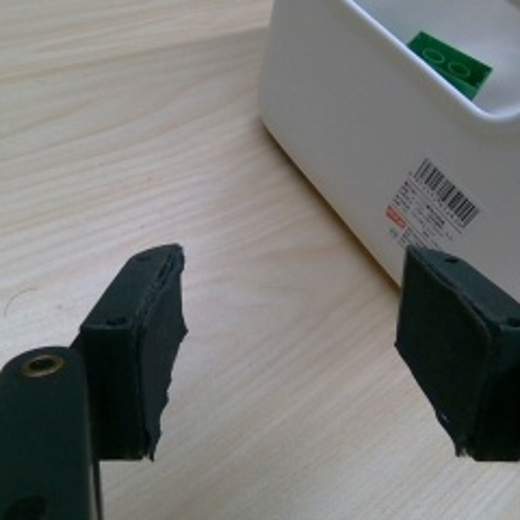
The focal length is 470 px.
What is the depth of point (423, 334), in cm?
9.4
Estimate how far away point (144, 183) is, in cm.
20.6
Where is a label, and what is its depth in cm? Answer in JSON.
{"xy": [430, 211], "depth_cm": 15.6}
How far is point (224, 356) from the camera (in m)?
0.167
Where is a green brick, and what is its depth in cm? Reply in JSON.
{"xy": [464, 72], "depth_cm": 25.8}
